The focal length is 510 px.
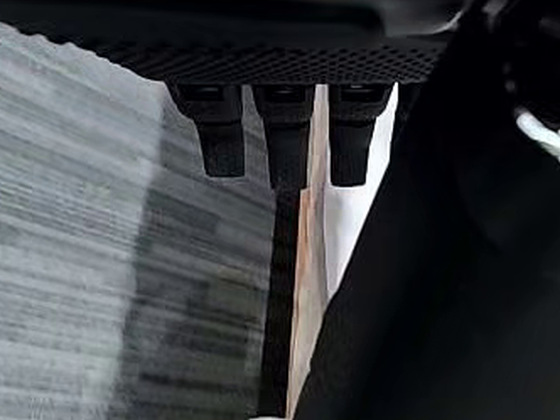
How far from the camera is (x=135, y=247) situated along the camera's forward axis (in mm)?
729

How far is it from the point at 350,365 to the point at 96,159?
27.54 inches

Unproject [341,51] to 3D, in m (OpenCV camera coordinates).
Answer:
(0.010, -0.025, 0.078)

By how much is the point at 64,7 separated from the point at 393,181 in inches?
1.86

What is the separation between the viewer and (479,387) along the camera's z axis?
0.064 metres

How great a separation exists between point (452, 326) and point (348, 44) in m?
0.040

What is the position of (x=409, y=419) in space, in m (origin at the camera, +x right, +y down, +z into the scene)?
(0.018, 0.029, 0.071)

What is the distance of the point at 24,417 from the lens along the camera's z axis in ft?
1.977

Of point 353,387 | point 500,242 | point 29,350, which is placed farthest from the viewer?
point 29,350

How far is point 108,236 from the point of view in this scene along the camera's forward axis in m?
0.708

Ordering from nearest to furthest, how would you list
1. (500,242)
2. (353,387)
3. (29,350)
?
(500,242), (353,387), (29,350)

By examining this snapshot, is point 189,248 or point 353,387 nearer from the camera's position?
point 353,387

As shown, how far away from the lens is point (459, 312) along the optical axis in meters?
0.061

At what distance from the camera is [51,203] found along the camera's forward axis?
670mm

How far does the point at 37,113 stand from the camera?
2.238ft

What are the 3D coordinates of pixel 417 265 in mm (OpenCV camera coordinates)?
(17, 7, 64)

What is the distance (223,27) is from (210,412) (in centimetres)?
74.4

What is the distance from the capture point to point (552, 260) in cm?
5.4

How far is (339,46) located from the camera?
0.236 feet

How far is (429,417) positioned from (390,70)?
5.6 centimetres

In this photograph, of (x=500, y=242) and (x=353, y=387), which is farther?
(x=353, y=387)

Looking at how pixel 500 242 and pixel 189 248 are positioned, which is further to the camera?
pixel 189 248

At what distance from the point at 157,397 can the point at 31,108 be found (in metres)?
0.407
